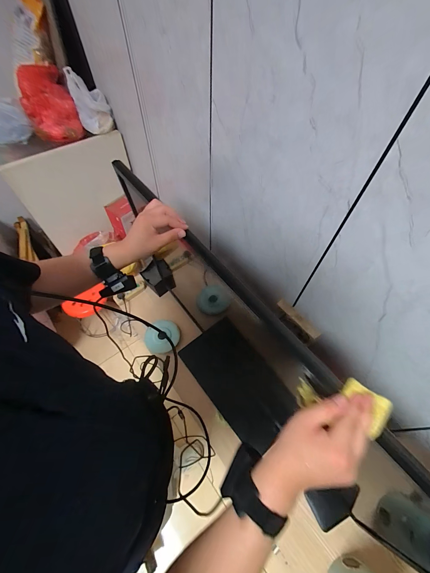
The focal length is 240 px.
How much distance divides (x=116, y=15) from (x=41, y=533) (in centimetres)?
128.0

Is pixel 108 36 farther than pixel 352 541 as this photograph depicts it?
Yes

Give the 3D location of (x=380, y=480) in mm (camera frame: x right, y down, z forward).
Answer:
(530, 623, 786)

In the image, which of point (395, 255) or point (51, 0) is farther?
point (51, 0)

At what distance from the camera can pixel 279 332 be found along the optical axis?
1018 millimetres

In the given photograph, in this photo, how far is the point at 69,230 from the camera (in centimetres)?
132.2

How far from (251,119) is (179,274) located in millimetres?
875

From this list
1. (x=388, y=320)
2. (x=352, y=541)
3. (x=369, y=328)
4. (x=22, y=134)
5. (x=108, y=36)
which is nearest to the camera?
(x=388, y=320)

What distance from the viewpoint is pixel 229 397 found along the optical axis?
0.98 meters

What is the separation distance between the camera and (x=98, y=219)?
1341 mm

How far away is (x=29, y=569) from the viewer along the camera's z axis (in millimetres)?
242

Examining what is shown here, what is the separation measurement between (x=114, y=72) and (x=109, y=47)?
0.08 meters

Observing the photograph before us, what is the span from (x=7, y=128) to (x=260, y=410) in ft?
5.44

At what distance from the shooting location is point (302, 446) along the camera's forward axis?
0.29 metres

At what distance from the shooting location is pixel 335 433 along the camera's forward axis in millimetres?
288

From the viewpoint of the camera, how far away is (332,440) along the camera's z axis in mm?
283

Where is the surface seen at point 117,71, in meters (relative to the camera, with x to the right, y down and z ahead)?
(-0.398, -0.875, 0.996)

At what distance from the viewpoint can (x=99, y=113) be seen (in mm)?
1135

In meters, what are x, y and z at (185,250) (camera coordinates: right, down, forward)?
(-0.156, -0.193, 1.309)

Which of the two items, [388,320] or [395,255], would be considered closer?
[395,255]

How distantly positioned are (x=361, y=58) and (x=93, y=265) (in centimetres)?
52.1

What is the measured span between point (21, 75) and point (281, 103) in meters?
1.40

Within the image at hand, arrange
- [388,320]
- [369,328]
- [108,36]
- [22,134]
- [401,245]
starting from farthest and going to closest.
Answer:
[22,134], [108,36], [369,328], [388,320], [401,245]
